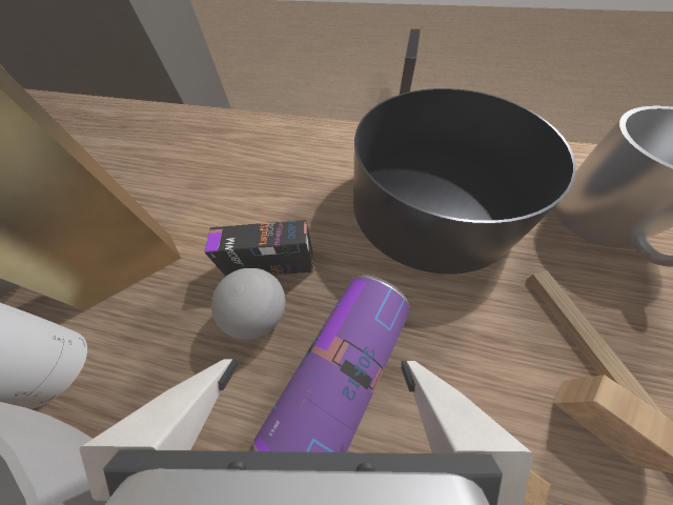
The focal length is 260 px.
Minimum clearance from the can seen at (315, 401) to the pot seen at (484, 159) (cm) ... 4.9
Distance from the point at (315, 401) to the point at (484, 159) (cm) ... 32.1
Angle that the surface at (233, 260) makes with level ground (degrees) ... 90
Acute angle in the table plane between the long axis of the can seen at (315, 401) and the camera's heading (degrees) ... 34
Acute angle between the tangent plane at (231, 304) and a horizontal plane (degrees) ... 24
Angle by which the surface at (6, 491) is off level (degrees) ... 52
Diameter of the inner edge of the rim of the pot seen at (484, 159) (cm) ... 18.0
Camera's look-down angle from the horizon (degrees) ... 58
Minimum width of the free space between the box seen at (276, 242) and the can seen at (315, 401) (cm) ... 4.3
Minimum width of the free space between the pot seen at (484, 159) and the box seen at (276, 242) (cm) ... 5.7
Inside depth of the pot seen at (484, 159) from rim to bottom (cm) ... 7.8
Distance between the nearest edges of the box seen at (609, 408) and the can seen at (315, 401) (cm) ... 11.8
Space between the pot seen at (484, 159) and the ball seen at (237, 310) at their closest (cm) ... 10.2
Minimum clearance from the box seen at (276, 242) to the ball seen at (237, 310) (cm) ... 1.0
